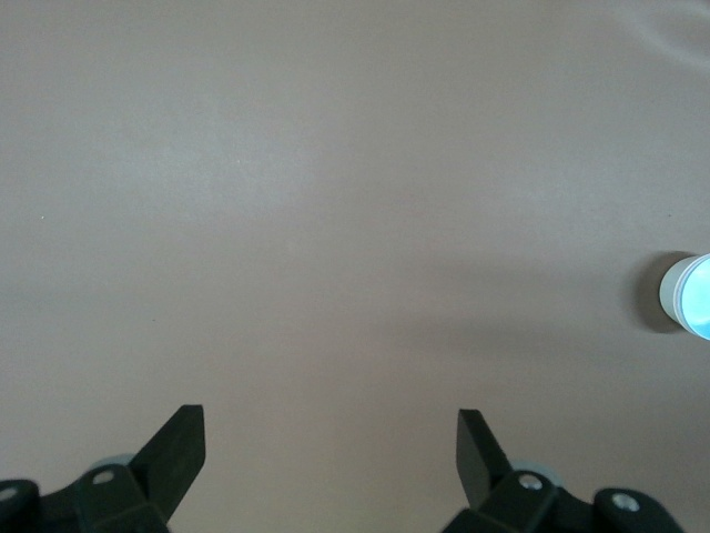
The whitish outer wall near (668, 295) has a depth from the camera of 58.2 cm.
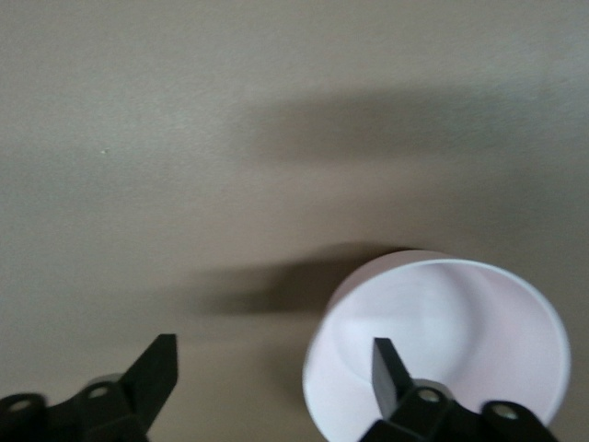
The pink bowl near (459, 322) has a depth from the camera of 19.7 cm.
